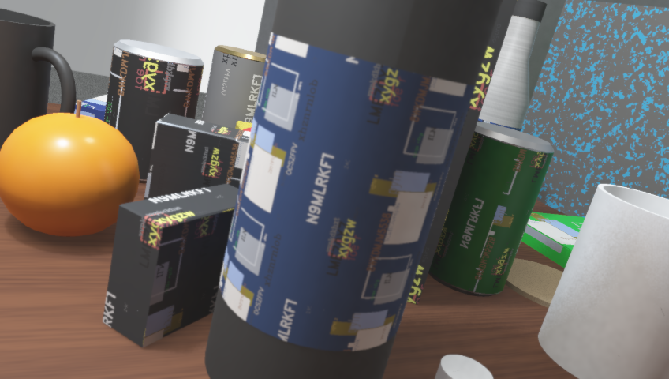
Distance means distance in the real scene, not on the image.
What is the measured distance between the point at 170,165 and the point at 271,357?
0.151 metres

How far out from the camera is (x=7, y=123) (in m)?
0.410

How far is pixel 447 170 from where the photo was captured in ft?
0.746

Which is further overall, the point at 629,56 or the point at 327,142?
the point at 629,56

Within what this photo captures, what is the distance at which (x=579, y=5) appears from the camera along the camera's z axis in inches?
36.33

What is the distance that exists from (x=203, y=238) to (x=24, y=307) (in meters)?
0.093

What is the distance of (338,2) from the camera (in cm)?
18.8

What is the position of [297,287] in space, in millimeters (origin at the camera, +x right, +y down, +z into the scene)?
(-15, 38, 215)

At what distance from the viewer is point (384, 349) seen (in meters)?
0.242

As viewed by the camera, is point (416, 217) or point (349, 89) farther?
point (416, 217)

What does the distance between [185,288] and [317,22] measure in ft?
0.490

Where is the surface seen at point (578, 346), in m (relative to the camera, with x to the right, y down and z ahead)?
(0.149, 0.095, 0.332)

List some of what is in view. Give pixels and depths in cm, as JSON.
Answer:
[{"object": "mug", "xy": [29, 71], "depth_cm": 41.0}]

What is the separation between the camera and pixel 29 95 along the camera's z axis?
417mm

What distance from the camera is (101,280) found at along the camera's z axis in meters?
0.305

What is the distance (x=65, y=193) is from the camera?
307 millimetres

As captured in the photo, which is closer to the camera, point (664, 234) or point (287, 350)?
point (287, 350)

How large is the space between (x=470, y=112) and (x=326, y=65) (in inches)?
6.59
